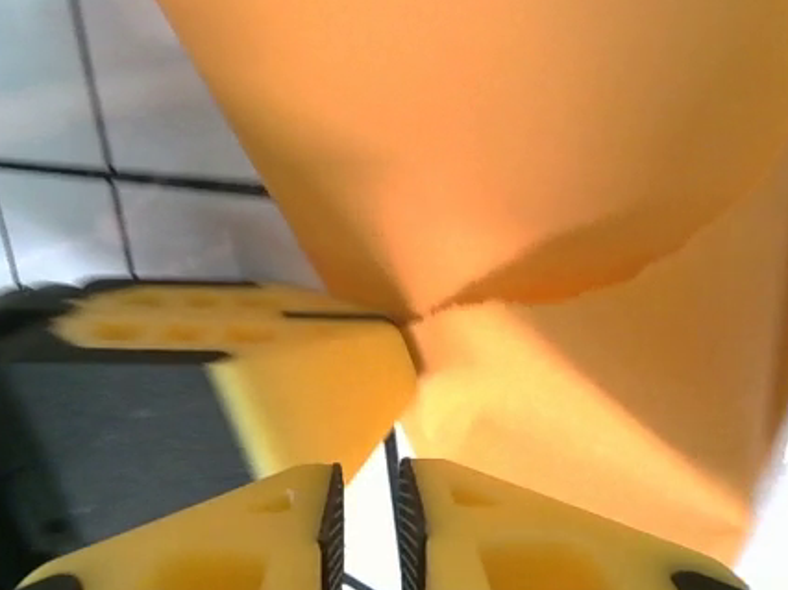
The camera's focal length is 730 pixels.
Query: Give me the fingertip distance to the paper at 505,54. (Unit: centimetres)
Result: 6.7 cm
